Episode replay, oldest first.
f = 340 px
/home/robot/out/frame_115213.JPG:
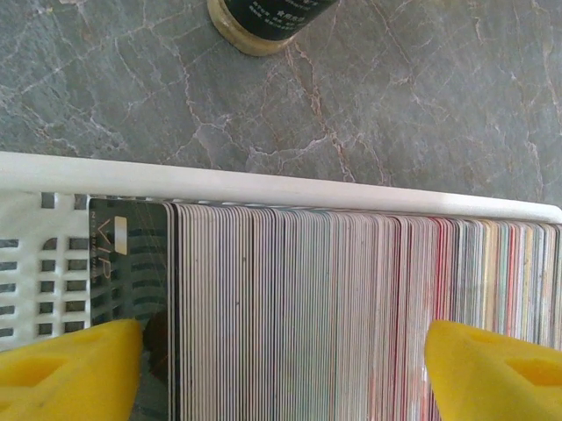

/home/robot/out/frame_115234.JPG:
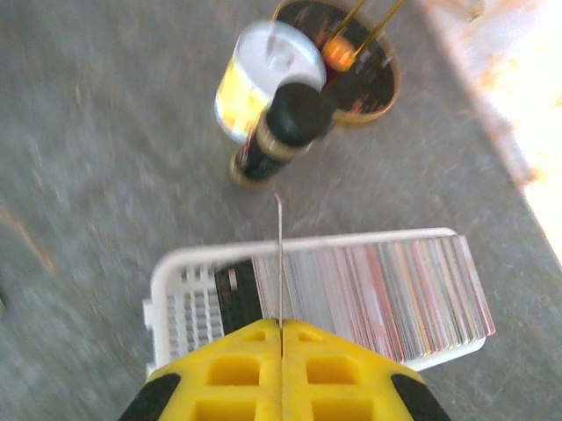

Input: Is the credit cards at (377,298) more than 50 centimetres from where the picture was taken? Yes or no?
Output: no
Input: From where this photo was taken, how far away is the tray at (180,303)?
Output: around 24.1 centimetres
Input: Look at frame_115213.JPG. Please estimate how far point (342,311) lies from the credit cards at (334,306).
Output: around 0.4 centimetres
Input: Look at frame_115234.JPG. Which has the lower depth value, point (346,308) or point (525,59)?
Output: point (346,308)
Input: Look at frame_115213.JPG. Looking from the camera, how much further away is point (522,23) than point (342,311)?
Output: around 12.3 centimetres
